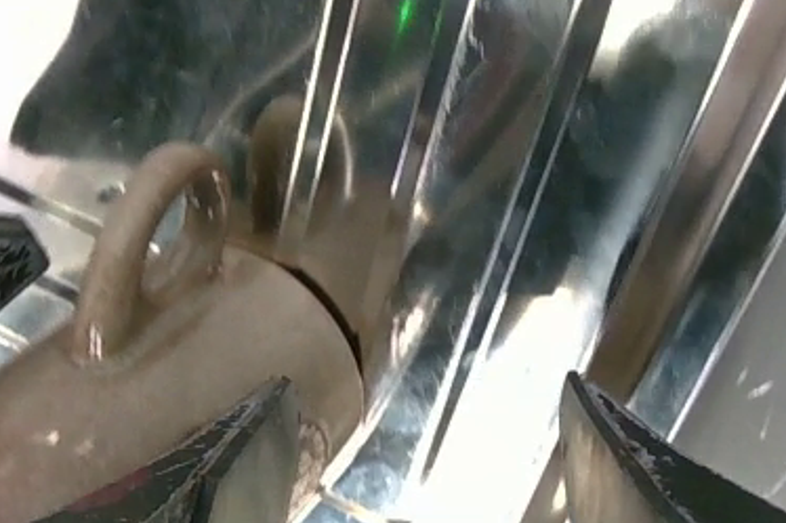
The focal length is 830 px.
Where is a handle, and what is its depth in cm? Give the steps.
Pixel: (116, 288)
Opposite edges: (105, 357), (209, 150)
Span in pixels = √((209 − 105)² + (357 − 150)²) = 232 px
Real span ≈ 4.1 cm
Distance from the camera = focal length × real span ÷ span in pixels = 830 × 4.1 ÷ 232 = 14.7 cm
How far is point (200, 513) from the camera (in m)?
0.089
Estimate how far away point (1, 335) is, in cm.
21.7
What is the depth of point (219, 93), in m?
0.167
